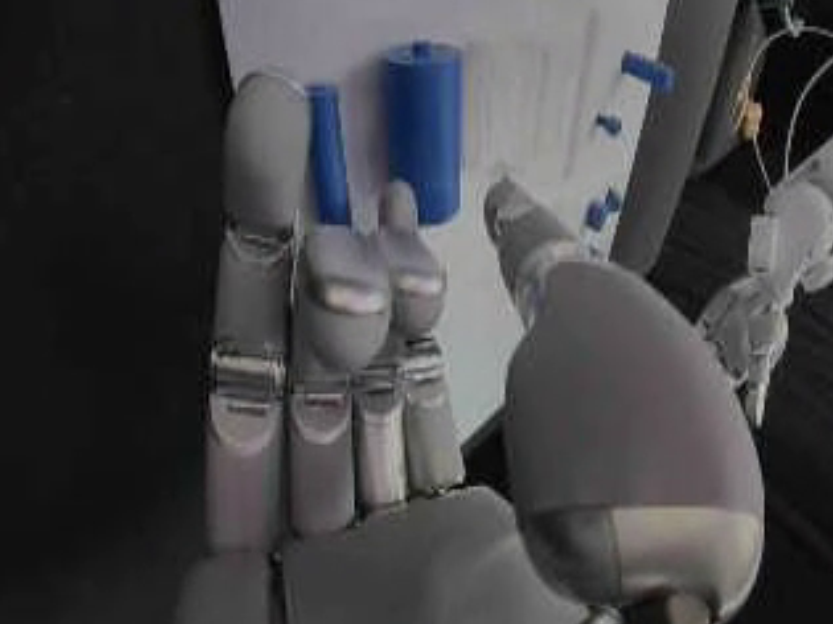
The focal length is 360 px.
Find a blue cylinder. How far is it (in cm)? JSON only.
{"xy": [421, 78], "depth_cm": 12.0}
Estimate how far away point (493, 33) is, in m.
0.165
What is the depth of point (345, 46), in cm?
12.2
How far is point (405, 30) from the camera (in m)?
0.136
